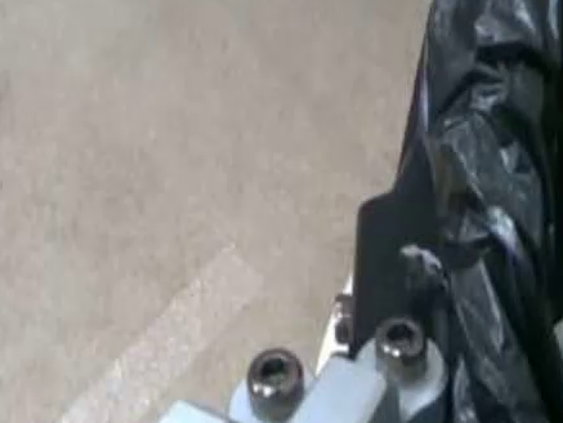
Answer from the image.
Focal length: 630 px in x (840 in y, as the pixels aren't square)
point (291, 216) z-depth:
56 centimetres
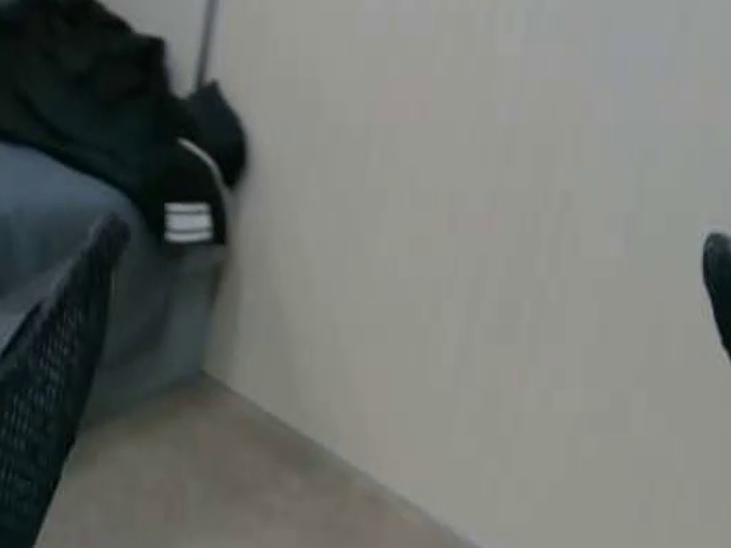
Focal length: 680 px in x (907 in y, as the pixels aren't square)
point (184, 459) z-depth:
103 centimetres
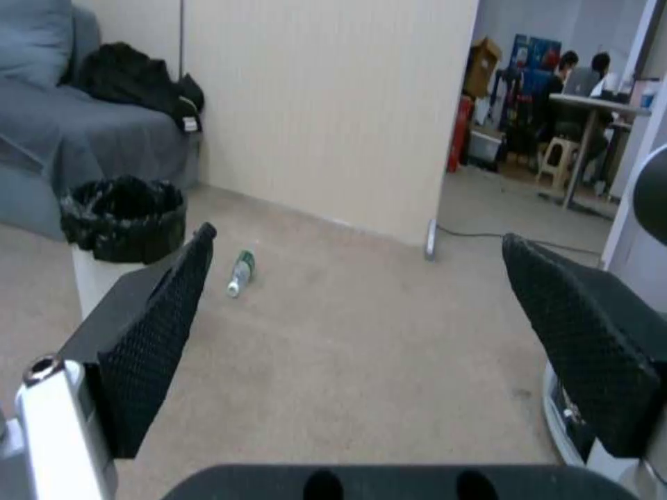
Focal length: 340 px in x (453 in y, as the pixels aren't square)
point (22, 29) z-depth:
141 centimetres
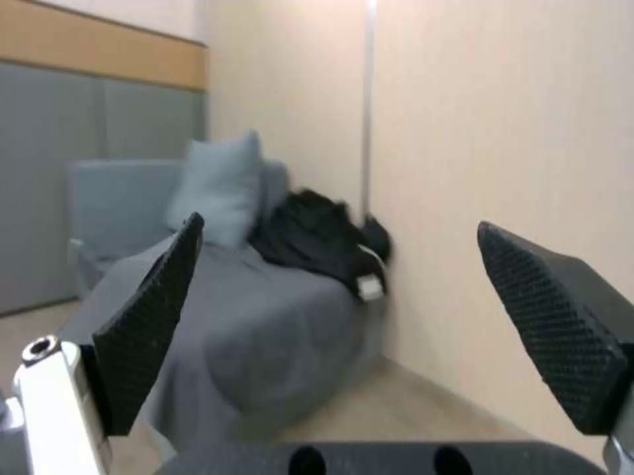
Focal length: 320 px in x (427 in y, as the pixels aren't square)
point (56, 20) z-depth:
155 centimetres
